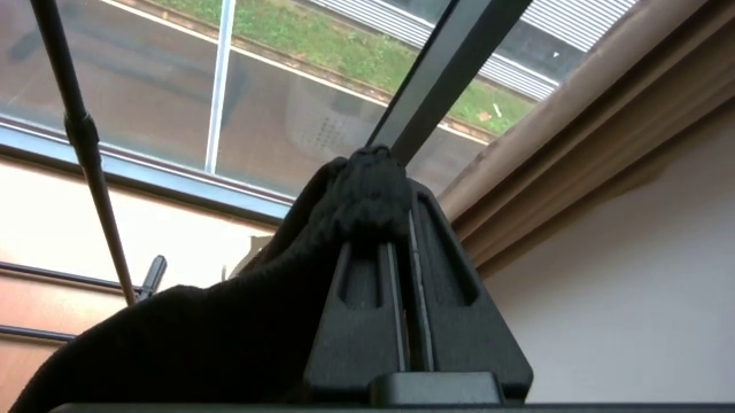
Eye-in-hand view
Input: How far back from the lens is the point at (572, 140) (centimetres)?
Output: 55.9 centimetres.
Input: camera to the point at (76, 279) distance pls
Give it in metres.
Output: 1.065 metres.
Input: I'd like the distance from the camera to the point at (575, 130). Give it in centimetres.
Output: 55.7 centimetres.
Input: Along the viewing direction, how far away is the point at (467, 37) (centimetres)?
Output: 51.7 centimetres.
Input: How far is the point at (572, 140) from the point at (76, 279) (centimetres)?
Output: 130.0 centimetres.
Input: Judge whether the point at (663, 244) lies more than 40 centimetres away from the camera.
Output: Yes.
